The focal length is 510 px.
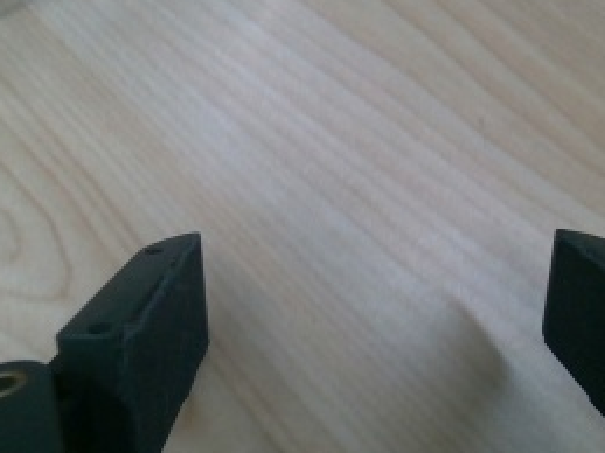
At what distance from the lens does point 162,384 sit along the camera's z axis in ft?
0.237

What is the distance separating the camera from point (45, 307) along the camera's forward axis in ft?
0.350

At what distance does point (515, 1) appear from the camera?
156 millimetres

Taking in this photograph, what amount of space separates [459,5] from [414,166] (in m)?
0.061

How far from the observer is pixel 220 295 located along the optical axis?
11.1 centimetres

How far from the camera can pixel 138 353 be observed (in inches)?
2.57

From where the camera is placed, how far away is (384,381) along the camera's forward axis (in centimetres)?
10.7

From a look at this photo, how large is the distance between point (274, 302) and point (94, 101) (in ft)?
0.219

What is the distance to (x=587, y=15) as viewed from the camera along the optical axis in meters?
0.157

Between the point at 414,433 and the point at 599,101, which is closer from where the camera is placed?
the point at 414,433

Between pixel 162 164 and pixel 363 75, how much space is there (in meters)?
0.059

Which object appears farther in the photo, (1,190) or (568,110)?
(568,110)

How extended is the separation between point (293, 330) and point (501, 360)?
0.047m

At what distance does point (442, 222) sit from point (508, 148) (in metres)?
0.031

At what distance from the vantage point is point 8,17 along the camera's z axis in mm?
134

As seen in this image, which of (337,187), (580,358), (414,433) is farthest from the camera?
(337,187)

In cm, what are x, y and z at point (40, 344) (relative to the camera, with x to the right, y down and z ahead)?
(-5.2, 2.3, 10.4)

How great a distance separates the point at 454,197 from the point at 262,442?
73 millimetres

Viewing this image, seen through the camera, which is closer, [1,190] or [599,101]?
[1,190]

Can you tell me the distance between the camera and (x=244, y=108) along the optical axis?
13.0 cm

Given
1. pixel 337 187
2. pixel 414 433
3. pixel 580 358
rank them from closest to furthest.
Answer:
1. pixel 580 358
2. pixel 414 433
3. pixel 337 187

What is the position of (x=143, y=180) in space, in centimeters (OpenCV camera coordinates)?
(-3.6, -1.1, 12.0)

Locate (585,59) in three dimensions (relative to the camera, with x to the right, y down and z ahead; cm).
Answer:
(8.6, -5.1, 14.9)
